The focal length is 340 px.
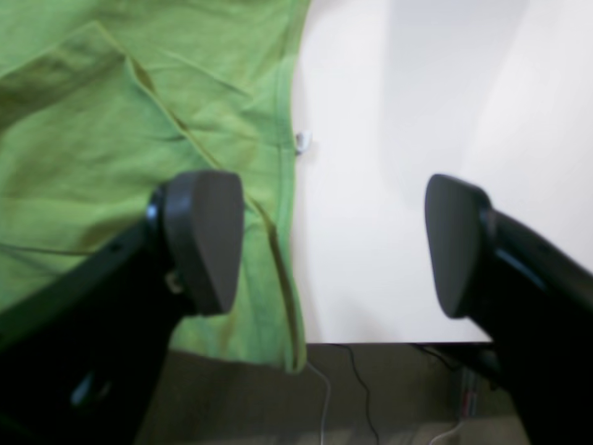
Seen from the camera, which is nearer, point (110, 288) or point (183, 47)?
point (110, 288)

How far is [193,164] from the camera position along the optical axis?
186 millimetres

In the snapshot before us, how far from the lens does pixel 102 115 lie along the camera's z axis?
7.05 inches

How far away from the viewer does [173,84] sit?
0.611 ft

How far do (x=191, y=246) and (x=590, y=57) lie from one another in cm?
33.1

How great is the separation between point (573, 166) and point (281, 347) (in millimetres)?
250

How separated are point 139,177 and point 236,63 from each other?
3.14 inches

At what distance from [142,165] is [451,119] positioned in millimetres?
190

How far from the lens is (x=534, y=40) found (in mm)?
231

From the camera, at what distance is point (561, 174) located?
0.23 m

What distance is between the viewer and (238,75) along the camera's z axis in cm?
19.1

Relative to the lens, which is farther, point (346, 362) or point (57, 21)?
point (346, 362)

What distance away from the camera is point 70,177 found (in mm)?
175

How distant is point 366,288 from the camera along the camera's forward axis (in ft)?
0.68

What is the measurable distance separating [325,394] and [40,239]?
0.95 meters

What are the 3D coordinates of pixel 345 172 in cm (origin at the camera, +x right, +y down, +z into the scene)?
(3.0, -3.0, 20.4)

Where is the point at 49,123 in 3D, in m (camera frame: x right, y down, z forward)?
(-0.117, -0.047, 0.175)

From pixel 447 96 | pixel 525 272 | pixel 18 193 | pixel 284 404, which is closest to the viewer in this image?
pixel 525 272

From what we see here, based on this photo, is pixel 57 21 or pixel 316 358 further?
pixel 316 358

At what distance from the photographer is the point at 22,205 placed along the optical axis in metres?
0.17

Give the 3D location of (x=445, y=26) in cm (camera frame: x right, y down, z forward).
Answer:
(10.0, -13.2, 21.8)

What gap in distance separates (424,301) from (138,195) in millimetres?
178

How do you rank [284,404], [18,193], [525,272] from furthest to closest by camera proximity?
1. [284,404]
2. [18,193]
3. [525,272]
